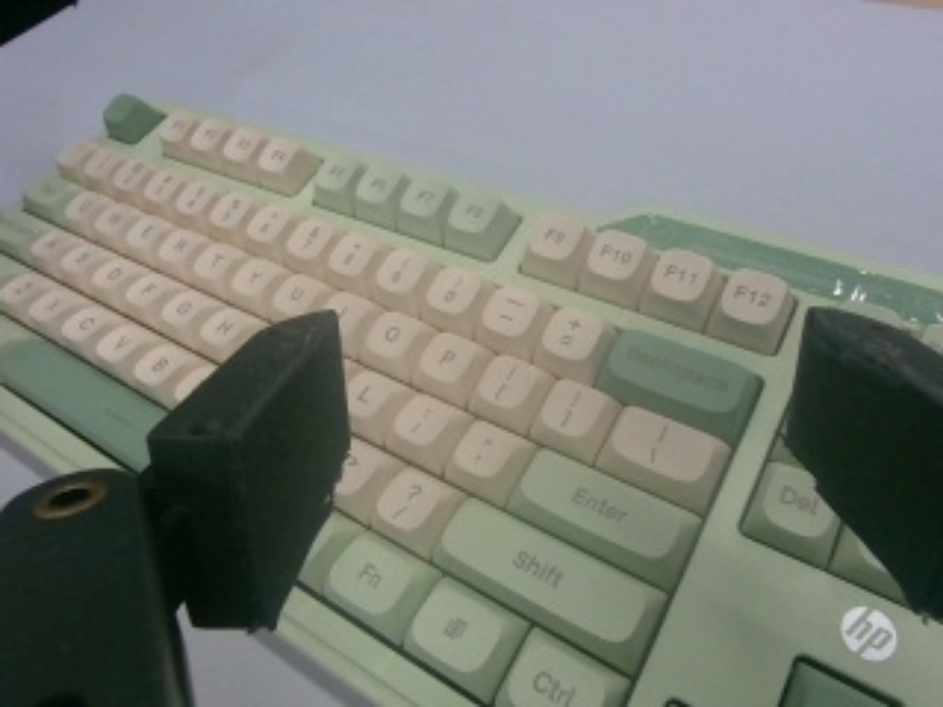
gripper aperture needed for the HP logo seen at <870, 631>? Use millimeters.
10 millimeters
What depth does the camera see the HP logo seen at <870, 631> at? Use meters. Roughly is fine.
0.13 meters
